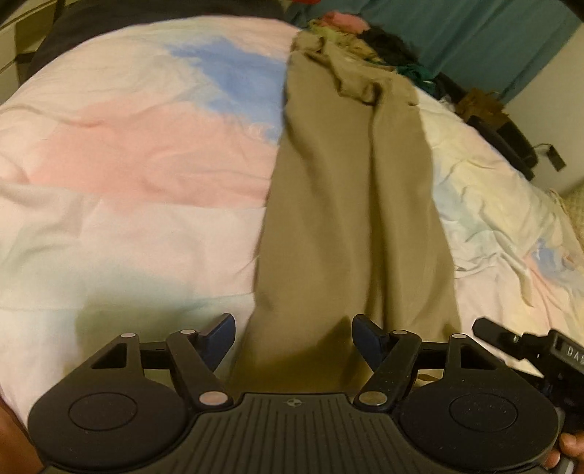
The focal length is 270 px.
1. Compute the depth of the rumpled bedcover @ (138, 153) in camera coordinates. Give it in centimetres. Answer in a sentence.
The z-distance from the camera to the rumpled bedcover @ (138, 153) is 15.8 centimetres.
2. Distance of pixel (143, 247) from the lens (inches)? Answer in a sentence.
Pixel (143, 247) lies at roughly 5.3 inches from the camera.
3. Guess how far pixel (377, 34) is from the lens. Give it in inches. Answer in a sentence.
From the lens, pixel (377, 34) is about 36.9 inches away.
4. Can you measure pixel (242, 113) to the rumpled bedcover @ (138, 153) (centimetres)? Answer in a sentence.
Pixel (242, 113) and the rumpled bedcover @ (138, 153) are 10.3 centimetres apart.
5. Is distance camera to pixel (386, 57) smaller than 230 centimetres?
Yes
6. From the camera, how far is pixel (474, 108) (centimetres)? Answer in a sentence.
The z-distance from the camera to pixel (474, 108) is 117.0 centimetres.
